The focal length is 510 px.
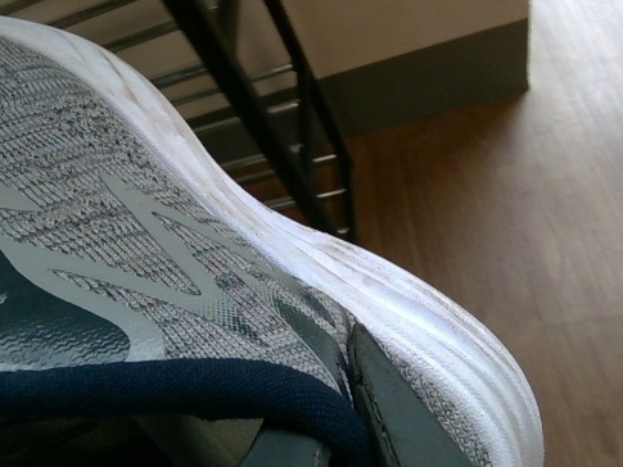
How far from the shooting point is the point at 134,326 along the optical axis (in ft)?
0.242

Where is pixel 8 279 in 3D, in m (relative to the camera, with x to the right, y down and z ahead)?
(-0.050, 0.007, 0.082)

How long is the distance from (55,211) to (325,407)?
0.223 ft

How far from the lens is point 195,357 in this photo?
0.070m

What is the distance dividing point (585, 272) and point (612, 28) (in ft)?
1.164

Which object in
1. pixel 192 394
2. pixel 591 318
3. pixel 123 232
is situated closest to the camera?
pixel 192 394

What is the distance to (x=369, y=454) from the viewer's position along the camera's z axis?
0.071m

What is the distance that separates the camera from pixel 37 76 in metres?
0.153

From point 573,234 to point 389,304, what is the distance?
1.672ft

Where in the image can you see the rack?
[235,80]

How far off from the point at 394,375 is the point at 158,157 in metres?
0.096

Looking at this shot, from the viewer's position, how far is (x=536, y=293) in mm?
549

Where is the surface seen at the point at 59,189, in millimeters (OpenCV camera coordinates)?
(-55, -10, 110)

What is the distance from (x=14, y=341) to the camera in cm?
7.1

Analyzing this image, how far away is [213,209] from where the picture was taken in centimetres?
13.8

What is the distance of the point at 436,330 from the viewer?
0.129 meters

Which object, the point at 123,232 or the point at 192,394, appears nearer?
the point at 192,394

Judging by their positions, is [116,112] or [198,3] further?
[198,3]
